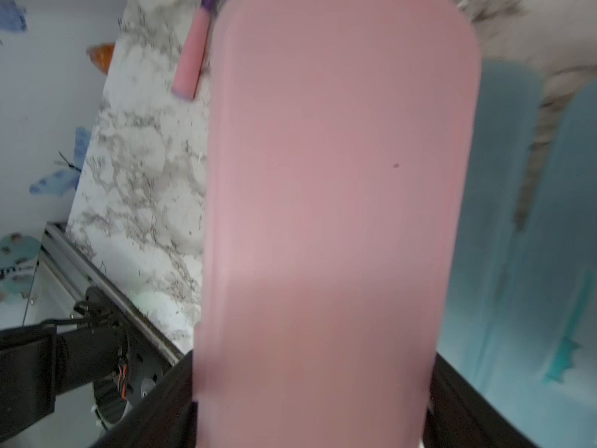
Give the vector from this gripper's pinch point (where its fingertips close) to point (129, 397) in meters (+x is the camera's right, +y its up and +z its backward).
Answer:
(-0.209, -0.147, -0.216)

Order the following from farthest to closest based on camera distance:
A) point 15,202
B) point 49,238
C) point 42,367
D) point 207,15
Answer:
1. point 49,238
2. point 15,202
3. point 207,15
4. point 42,367

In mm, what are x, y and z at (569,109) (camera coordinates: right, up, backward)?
(171, 67, -154)

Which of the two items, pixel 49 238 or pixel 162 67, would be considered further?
pixel 49 238

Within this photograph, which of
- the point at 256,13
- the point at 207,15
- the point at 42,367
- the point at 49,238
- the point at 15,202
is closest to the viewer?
the point at 256,13

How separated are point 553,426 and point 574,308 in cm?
6.7

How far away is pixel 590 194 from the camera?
14.7 centimetres

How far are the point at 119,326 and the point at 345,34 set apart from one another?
0.406m

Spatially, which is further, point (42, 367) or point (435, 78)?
point (42, 367)

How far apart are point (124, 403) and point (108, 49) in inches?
21.77

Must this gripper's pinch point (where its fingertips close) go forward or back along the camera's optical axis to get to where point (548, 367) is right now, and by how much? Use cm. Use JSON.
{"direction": "forward", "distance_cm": 5.4}

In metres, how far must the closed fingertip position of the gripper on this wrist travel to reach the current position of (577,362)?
0.171

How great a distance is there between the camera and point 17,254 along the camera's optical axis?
0.465 m

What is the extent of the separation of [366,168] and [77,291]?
53.6cm

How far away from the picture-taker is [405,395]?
7.2 centimetres

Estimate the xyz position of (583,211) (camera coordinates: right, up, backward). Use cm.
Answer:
(17.3, 0.7, -14.8)

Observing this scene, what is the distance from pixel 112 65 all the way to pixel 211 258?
0.528 metres

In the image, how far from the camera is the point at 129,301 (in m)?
0.356

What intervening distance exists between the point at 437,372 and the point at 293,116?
0.086 metres

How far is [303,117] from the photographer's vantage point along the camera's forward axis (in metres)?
0.062

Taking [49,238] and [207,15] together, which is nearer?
[207,15]

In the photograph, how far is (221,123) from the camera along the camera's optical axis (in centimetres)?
6.3

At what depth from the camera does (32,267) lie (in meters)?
0.486

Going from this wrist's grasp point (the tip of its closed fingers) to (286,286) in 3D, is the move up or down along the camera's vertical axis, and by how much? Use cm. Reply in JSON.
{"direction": "up", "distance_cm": 3.5}

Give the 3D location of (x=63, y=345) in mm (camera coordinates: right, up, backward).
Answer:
(-249, -120, -271)

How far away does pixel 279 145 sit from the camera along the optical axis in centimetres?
6.3

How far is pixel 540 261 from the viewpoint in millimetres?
155
